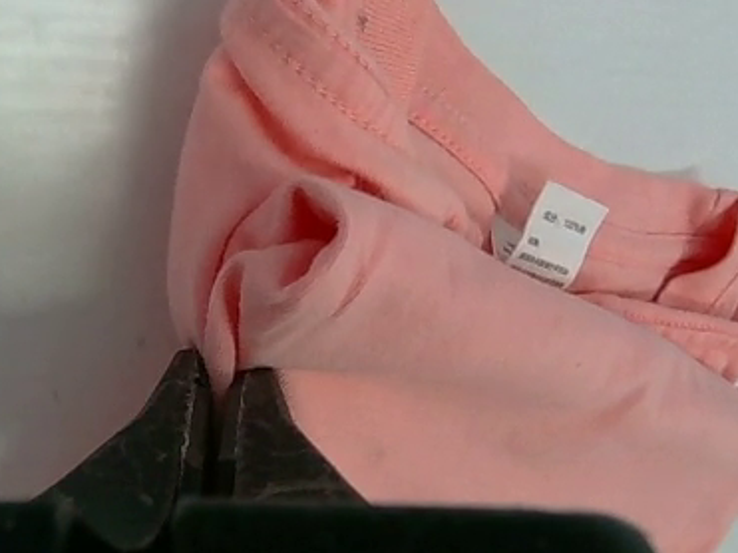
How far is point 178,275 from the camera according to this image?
14.0 cm

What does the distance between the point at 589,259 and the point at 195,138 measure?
0.131m

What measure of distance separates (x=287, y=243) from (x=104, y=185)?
0.135ft

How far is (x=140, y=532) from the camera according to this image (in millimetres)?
66

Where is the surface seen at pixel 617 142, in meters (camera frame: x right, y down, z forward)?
(0.072, -0.039, 0.242)

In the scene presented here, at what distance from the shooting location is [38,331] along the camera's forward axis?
0.147 m

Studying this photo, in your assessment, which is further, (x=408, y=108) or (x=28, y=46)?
(x=408, y=108)

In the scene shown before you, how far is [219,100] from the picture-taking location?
14.0 centimetres

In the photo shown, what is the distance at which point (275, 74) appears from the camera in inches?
5.50

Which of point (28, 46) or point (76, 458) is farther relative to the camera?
point (76, 458)

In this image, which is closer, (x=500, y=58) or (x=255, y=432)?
(x=255, y=432)

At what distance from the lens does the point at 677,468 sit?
0.230 meters

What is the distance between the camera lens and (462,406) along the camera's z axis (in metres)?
0.176

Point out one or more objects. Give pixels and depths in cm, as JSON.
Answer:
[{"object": "salmon-pink cotton t-shirt", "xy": [512, 368], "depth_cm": 17.3}]

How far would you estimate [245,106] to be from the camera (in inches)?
5.57

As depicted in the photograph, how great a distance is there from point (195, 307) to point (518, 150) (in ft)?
0.334

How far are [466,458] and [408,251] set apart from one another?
0.214 ft

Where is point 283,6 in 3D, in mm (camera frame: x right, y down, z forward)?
(-15, -48, 138)
